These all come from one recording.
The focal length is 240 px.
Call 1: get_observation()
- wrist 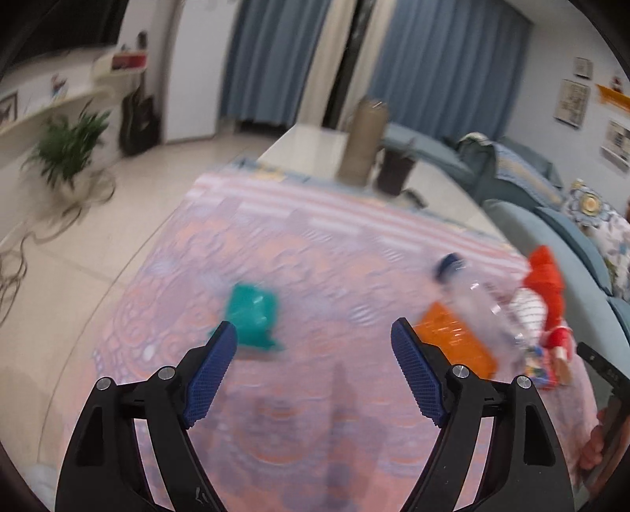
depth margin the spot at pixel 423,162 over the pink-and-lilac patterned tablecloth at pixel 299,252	69 centimeters.
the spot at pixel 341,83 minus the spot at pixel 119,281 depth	111 centimeters.
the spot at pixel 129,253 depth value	78 centimeters.
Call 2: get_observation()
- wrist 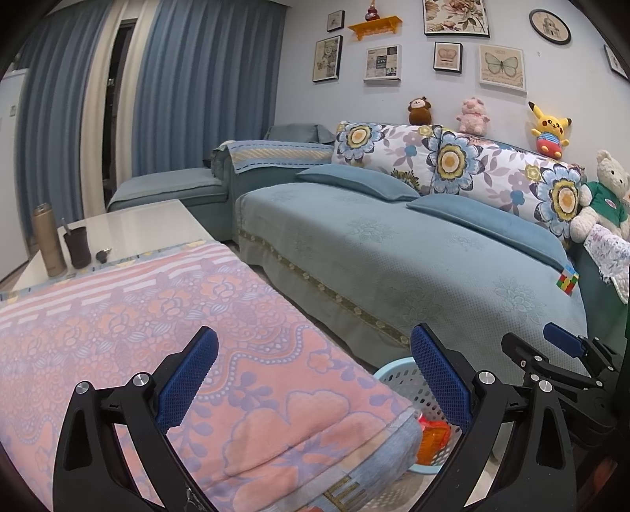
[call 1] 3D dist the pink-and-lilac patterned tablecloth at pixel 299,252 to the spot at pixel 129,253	89 centimeters.
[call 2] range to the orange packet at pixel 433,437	38 centimeters.
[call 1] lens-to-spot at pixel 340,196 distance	43 centimeters.
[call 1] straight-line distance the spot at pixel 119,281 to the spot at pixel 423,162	136 centimeters.
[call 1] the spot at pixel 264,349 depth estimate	18 centimeters.
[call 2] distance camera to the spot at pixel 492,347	41 centimeters.
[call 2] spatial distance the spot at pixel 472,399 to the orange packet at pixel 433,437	52 centimeters.
